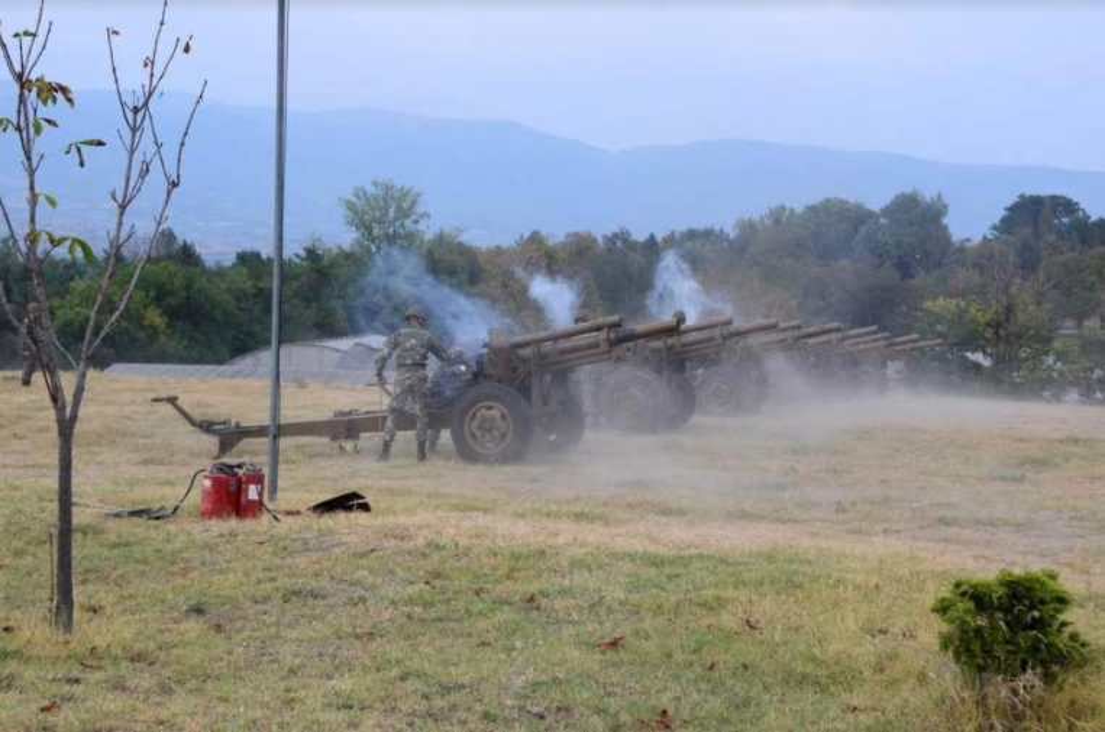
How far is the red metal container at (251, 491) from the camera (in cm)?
1009.4
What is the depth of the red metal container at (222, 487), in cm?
1007.8
